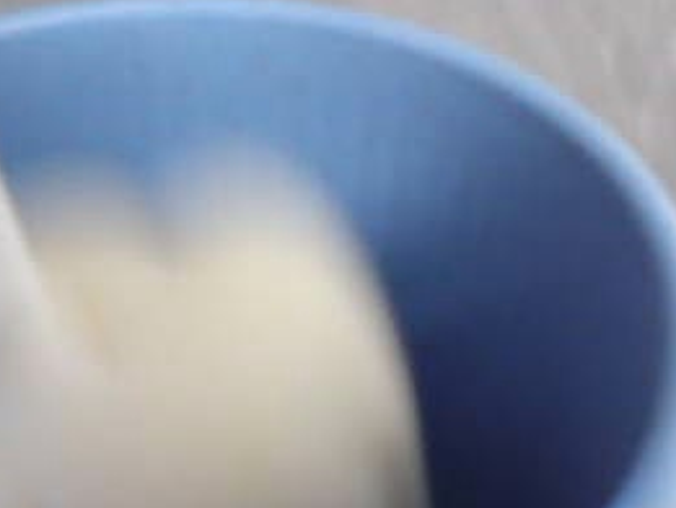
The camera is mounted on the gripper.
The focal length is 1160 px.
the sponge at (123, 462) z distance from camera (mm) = 102
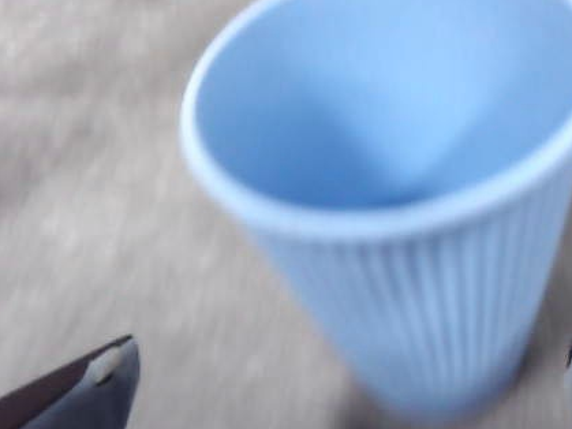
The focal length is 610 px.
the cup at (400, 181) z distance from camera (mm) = 181
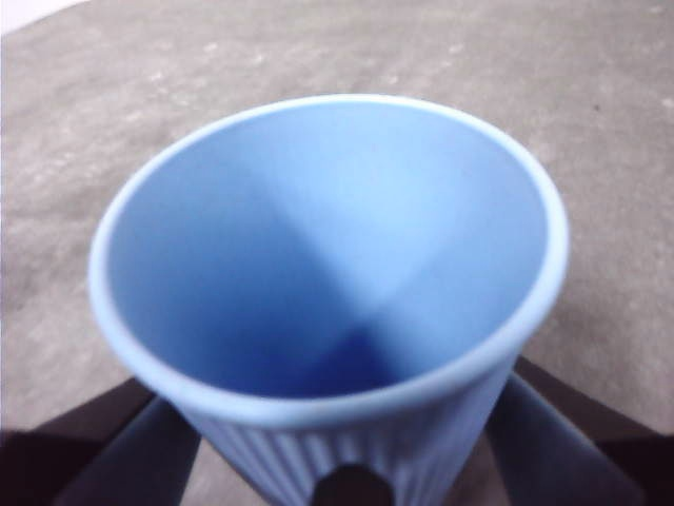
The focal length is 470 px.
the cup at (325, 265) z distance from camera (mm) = 133
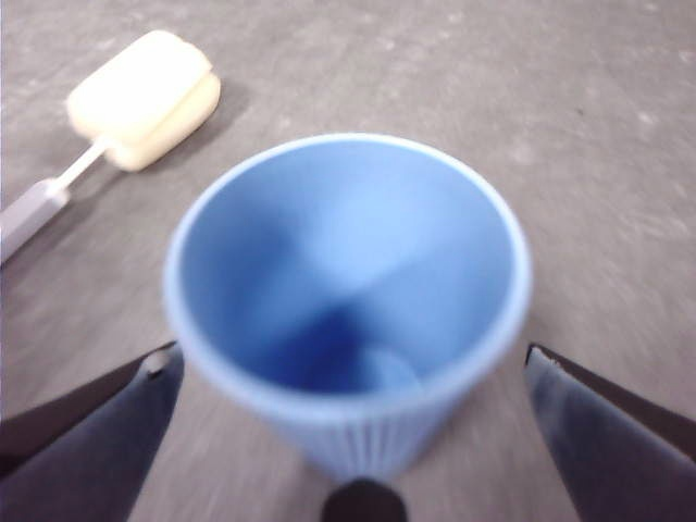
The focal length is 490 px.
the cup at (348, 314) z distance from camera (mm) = 182
